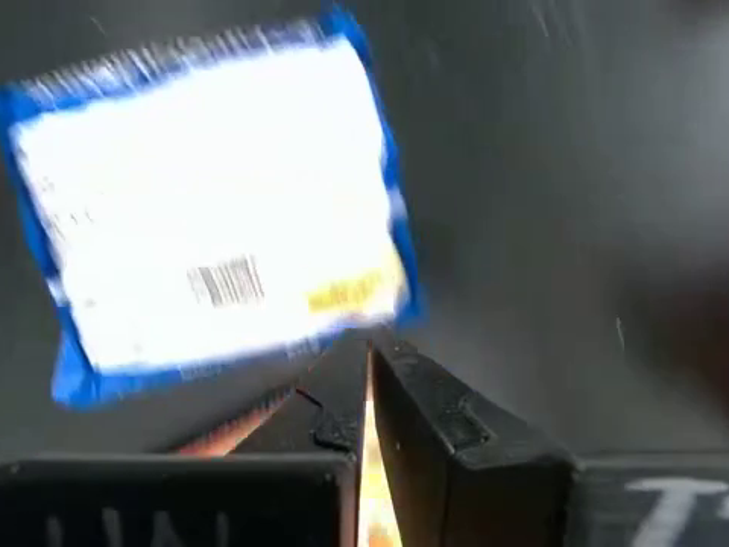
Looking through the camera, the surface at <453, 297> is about 201 mm away.
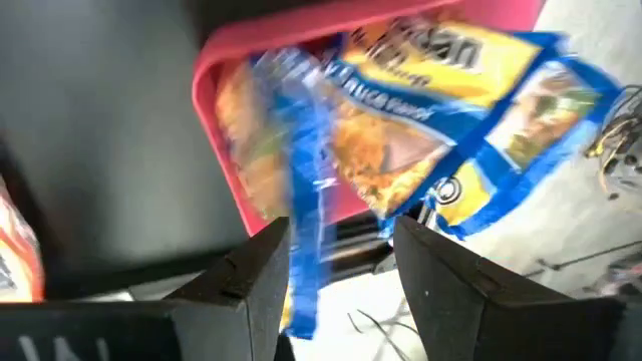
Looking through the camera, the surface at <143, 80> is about 189 mm away.
